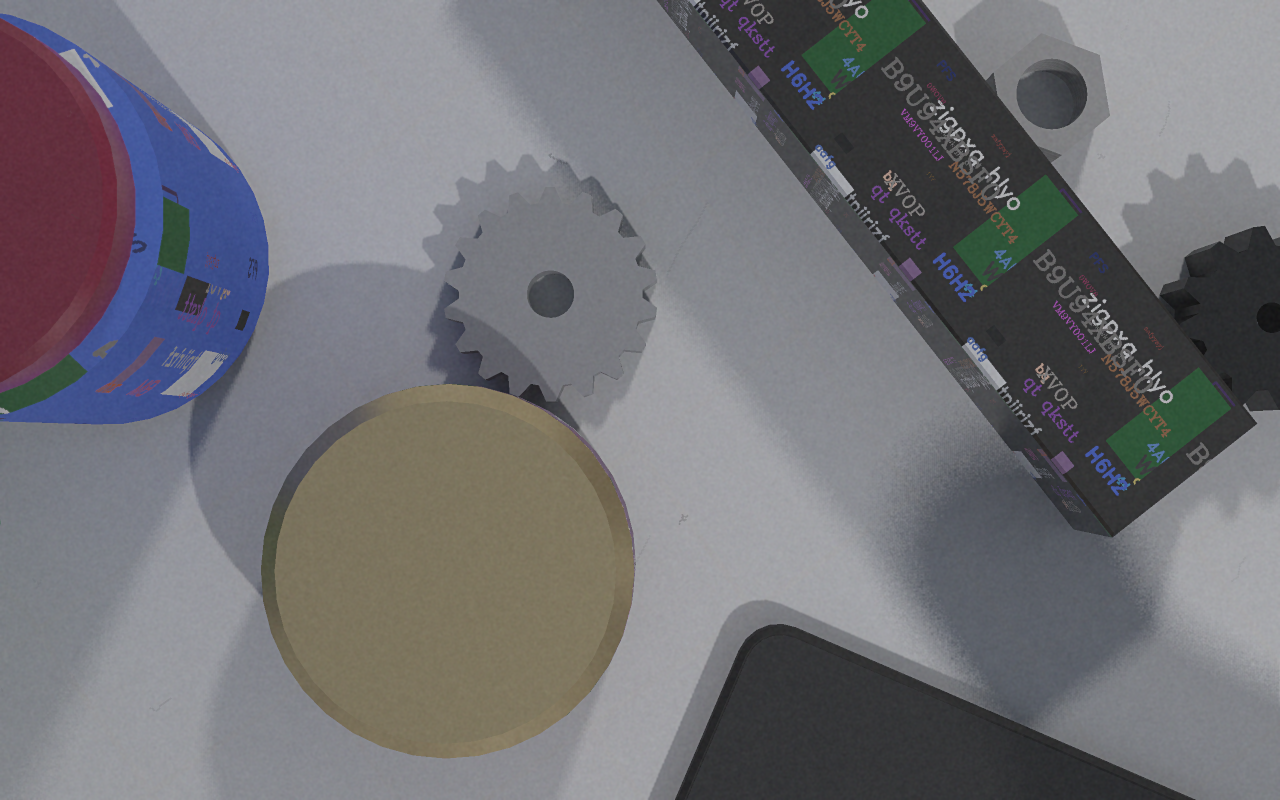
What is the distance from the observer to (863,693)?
1.353 feet

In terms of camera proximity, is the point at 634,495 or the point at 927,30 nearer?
the point at 927,30

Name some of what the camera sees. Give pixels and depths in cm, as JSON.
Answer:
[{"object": "gear", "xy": [537, 255], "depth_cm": 41.5}, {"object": "nut", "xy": [1075, 76], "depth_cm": 41.5}]

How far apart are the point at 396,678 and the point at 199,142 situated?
12.7 centimetres

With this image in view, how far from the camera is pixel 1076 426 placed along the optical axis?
1.262 ft

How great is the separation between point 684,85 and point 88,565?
0.618 feet

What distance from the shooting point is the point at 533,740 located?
1.381 feet

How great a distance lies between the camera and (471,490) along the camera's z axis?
38.8cm

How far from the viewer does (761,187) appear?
1.391 ft

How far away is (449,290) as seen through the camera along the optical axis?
42.4 centimetres

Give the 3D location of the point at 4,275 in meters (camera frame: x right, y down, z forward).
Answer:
(-0.114, -0.022, 0.308)

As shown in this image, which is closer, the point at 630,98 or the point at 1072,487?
the point at 1072,487

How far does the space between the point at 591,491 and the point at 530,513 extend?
15 mm

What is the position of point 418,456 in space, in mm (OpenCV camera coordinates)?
(-50, 13, 388)

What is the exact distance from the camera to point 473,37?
0.42 m

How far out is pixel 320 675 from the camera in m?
0.39

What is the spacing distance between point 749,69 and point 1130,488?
0.13 m

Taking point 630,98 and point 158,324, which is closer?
point 158,324
